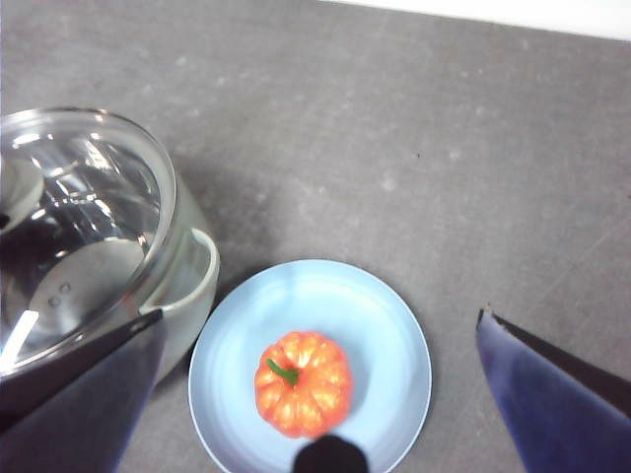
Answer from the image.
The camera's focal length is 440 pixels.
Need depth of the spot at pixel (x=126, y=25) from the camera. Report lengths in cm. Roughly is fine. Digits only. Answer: 71
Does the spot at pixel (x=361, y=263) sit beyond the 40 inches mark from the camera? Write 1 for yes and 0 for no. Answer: 0
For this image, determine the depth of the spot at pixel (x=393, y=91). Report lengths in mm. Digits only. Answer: 582
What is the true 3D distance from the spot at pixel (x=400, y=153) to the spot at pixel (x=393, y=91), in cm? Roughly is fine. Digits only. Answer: 11
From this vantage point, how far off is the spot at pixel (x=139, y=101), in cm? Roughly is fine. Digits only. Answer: 60
